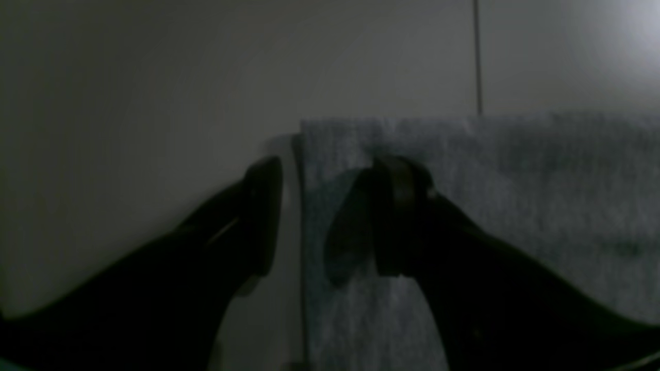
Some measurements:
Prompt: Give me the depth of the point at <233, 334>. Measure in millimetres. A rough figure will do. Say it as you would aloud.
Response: One hundred twenty-one millimetres

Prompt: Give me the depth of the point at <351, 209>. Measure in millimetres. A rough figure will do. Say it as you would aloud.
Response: One hundred fourteen millimetres

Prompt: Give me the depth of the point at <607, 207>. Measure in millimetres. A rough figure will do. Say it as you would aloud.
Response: One hundred eleven millimetres

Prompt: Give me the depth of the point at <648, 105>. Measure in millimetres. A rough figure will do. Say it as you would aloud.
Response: One hundred ten millimetres

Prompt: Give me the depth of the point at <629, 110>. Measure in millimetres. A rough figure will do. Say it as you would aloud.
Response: One hundred ten millimetres

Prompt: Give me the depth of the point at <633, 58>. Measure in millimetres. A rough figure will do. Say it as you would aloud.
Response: One hundred ten millimetres

